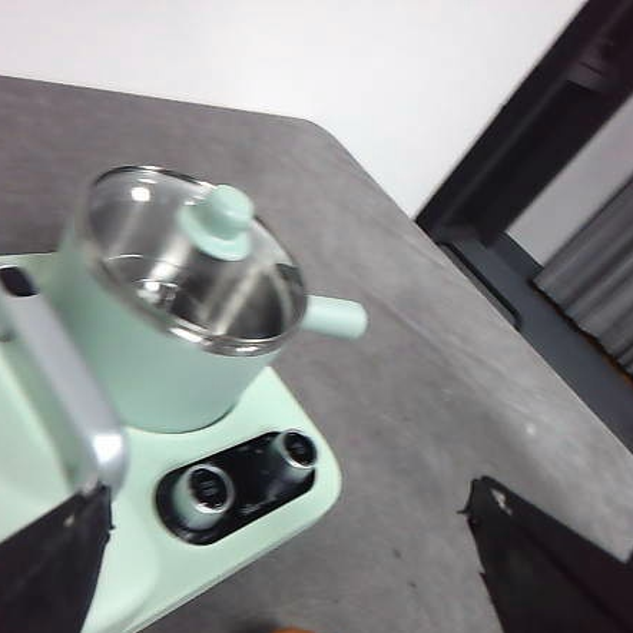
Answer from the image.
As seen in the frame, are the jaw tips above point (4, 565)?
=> Yes
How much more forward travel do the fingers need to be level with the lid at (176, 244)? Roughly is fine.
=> 29cm
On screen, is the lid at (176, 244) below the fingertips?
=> No
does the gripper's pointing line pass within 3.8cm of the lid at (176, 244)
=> No
